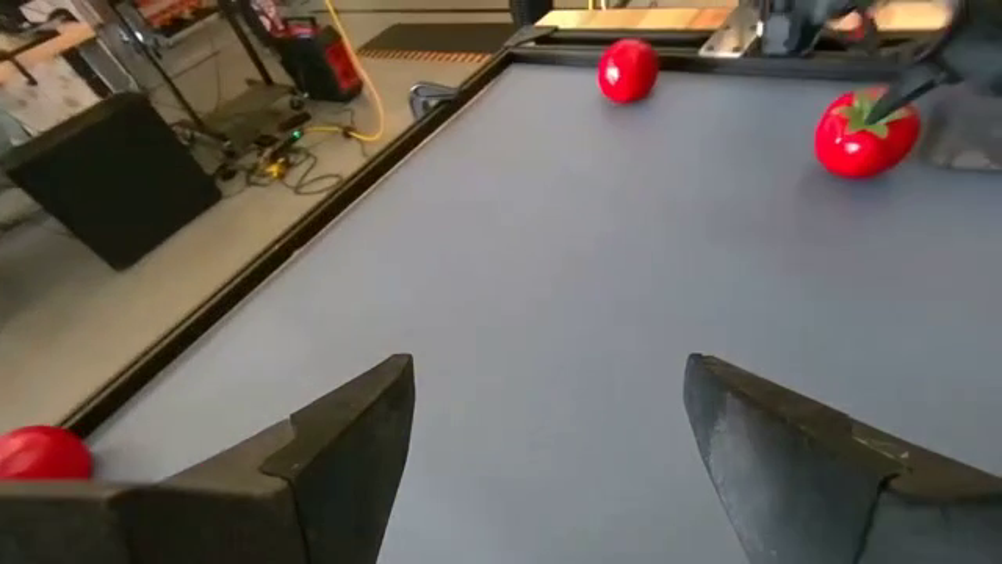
Query: Is the glossy red tomato at (857, 148) located up or down from the round glossy red toy fruit at (628, 63), as seen in the picture?
Result: down
Query: Relative to the round glossy red toy fruit at (628, 63), is the glossy red tomato at (857, 148) on the left or the right in the image?
Result: right
Query: Does the width of the round glossy red toy fruit at (628, 63) fall short of 20 cm? Yes or no?
Result: yes
